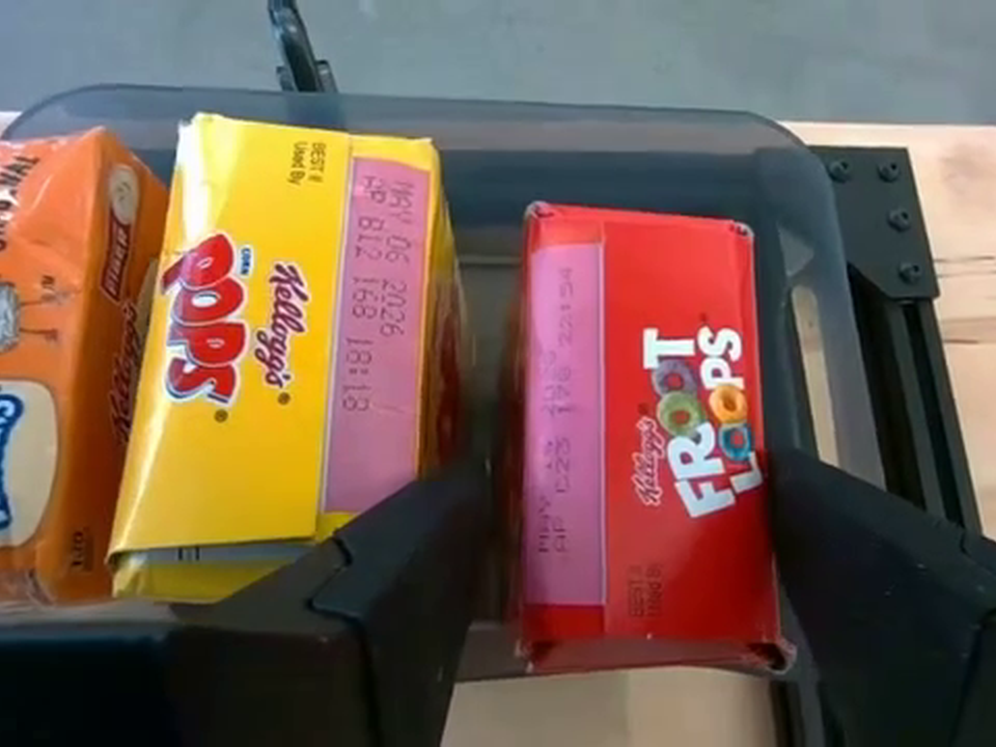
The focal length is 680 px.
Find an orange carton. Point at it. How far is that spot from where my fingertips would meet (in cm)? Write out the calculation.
Where the fingertips would meet: pixel (643, 487), depth: about 10.9 cm
Orange carton: pixel (38, 208), depth: about 9.8 cm
Forward = object depth - fingertip depth = 9.8 - 10.9 = -1.1 cm
Right of the fingertips: about -9.0 cm
Down from the fingertips: about -4.3 cm
Straight-line distance = sqrt(forward^2 + right^2 + down^2) = sqrt((-1.1)^2 + (-9.0)^2 + (-4.3)^2) = 10.0 cm
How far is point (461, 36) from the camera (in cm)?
129.3
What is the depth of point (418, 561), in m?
0.072
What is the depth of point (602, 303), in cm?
10.7
